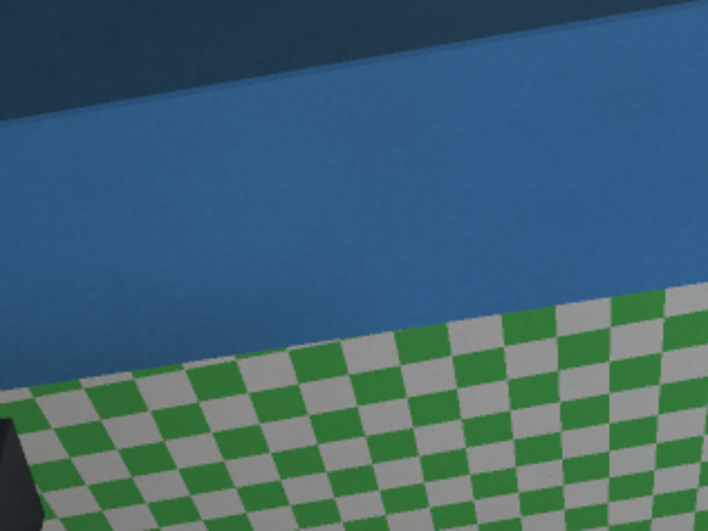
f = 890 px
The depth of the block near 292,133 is 106 millimetres.
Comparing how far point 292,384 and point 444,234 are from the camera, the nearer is point 444,234.
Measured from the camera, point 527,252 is 125 millimetres away.
